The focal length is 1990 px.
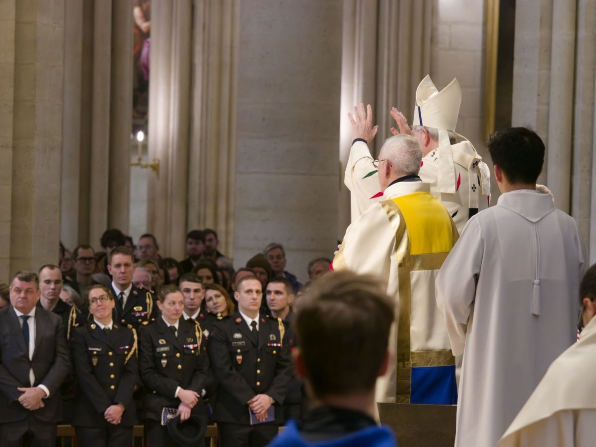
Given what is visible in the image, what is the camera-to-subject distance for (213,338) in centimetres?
1499

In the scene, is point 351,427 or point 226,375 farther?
point 226,375

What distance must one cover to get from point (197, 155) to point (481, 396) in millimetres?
25204

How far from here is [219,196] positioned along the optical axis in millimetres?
33594

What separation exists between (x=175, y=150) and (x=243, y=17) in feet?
40.4

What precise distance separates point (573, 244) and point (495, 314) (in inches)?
20.6

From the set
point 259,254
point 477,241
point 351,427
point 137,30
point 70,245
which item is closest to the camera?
point 351,427

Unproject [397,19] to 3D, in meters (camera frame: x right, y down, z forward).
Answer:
(1.47, -3.02, 29.37)

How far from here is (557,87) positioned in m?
16.6

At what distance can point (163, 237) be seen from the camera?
3322 centimetres

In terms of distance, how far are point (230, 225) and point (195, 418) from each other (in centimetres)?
1869

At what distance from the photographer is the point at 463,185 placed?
38.4 feet

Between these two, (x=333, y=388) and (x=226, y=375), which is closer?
(x=333, y=388)

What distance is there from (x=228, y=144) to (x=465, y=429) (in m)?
25.7

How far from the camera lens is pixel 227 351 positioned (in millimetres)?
14914

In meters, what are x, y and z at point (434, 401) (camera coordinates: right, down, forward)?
(0.68, 0.89, 9.93)

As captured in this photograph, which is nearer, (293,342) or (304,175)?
(293,342)

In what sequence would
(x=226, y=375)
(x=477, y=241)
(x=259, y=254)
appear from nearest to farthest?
1. (x=477, y=241)
2. (x=226, y=375)
3. (x=259, y=254)

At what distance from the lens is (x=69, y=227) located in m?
25.8

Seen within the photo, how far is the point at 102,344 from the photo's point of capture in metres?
14.4

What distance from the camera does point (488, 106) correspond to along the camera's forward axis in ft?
85.3

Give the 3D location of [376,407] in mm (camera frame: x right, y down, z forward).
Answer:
(370, 869, 9383)

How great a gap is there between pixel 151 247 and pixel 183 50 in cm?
1108
